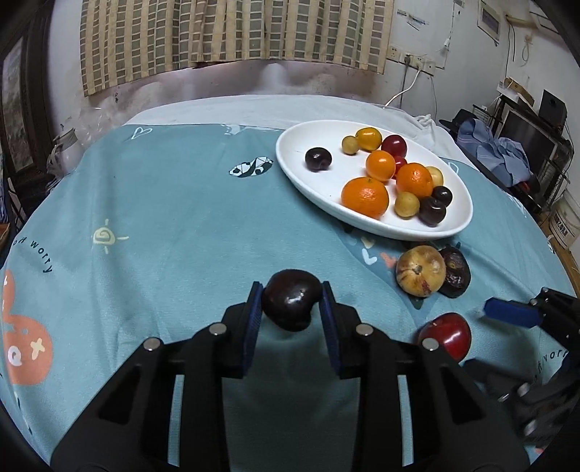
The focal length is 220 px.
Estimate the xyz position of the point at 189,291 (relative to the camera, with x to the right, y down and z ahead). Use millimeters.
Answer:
(-73, 44, 147)

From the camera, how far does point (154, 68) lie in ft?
2.004

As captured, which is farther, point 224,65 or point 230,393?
point 224,65

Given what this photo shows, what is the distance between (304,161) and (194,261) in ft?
0.596

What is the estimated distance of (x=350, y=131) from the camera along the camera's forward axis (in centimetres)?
32.8

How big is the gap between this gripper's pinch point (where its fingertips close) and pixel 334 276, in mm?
49

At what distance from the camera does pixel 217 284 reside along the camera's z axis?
6.05 inches

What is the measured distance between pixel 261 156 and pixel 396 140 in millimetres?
197

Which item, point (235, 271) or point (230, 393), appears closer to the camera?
point (230, 393)

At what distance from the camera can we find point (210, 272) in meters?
0.160

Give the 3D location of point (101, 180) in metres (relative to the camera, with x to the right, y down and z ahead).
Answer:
(-0.250, -0.067, 0.212)

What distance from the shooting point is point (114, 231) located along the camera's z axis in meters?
0.166

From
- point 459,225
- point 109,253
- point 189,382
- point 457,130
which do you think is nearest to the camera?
point 189,382

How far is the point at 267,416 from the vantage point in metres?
0.094

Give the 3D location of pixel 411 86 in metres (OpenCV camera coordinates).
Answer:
(0.666, -0.785, 0.892)

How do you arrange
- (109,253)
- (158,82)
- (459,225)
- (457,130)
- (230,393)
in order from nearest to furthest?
(230,393)
(109,253)
(459,225)
(158,82)
(457,130)

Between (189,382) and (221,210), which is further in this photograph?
(221,210)

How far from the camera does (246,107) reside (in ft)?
1.481

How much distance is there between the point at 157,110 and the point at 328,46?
0.753 m

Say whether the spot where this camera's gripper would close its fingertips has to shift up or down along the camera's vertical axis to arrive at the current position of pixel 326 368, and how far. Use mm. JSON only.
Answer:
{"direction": "down", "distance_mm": 51}

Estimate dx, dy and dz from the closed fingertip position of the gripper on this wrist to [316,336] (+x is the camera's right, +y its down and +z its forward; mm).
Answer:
(18, 34, 3)

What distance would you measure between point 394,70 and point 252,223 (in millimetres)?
1192

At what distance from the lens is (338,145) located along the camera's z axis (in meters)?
0.315

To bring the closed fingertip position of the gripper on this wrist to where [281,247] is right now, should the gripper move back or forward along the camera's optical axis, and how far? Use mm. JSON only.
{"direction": "forward", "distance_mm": 50}

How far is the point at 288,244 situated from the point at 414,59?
50.50 inches

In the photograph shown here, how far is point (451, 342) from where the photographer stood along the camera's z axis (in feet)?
0.328

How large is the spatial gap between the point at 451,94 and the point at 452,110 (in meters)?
0.106
